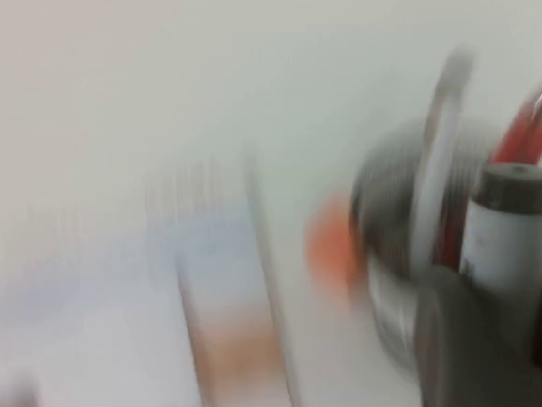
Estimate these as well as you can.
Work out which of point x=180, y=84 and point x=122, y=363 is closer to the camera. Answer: point x=122, y=363
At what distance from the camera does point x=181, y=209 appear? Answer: 0.475 m
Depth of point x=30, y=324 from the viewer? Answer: 0.443 m
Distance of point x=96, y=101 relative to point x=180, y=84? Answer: 0.091 m
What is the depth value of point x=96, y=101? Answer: 0.581 m
